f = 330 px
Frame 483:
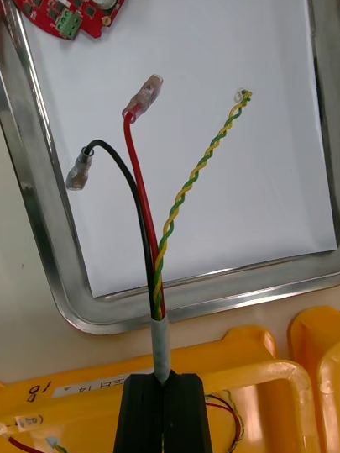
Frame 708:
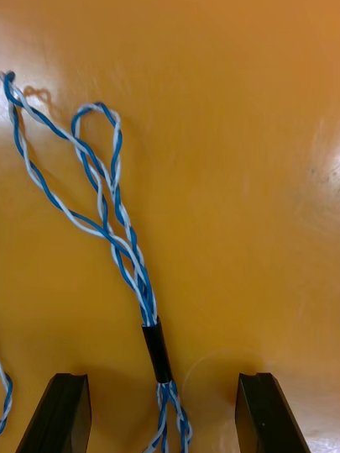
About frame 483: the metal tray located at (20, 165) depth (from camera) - 23.0 cm
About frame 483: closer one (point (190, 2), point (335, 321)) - point (190, 2)
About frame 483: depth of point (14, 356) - 29.8 cm
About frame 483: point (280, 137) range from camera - 26.5 cm
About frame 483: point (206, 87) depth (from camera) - 25.4 cm
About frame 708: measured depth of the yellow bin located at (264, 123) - 9.1 cm
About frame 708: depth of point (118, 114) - 9.0 cm
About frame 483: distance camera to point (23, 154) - 22.9 cm
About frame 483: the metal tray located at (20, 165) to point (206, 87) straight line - 14.9 cm
